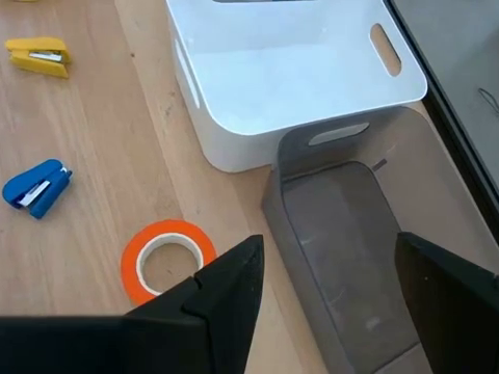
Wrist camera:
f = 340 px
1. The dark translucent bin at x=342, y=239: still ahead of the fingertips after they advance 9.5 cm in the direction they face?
yes
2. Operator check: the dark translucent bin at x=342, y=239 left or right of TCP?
That's right.
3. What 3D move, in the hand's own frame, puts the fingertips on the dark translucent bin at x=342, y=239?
Move the gripper 3.1 cm to the right, 9.3 cm down and 17.2 cm forward.
